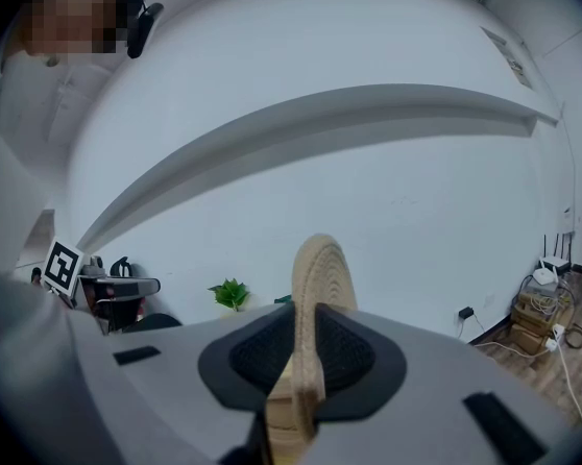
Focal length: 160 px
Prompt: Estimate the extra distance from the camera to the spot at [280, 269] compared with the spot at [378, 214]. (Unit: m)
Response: roughly 0.105 metres

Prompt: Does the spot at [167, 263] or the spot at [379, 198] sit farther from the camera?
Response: the spot at [167, 263]

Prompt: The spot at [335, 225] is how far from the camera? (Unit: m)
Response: roughly 0.613 metres

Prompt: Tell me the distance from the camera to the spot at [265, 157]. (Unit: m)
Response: roughly 0.634 metres

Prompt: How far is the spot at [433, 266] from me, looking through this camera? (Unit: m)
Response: roughly 0.548 metres

